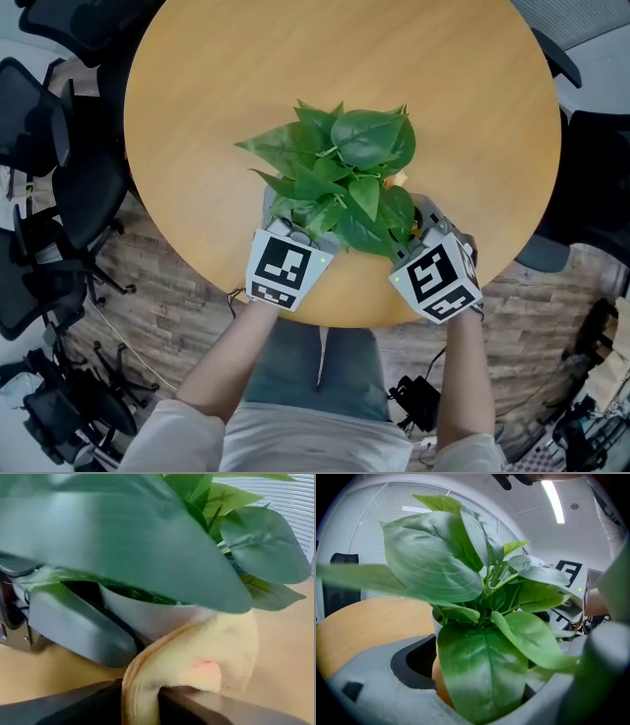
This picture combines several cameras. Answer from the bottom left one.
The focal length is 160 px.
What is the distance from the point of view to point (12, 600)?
9.2cm

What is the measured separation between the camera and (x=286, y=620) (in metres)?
0.249

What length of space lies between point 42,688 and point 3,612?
91 millimetres

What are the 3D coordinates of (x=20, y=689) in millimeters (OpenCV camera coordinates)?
(-138, 95, 117)

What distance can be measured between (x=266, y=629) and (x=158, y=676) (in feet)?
0.743

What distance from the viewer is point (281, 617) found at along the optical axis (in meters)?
0.258

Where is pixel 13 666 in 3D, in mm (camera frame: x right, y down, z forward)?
(-163, 78, 134)

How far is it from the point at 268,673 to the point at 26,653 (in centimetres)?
29.5

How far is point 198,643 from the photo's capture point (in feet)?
0.336

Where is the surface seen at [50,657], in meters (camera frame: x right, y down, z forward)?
(-0.119, 0.067, 0.152)

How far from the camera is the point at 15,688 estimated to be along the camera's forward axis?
11.6cm

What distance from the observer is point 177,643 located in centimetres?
9.9

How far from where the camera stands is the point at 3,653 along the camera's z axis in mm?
141

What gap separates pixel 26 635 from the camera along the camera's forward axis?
118 millimetres

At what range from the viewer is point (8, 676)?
0.407ft
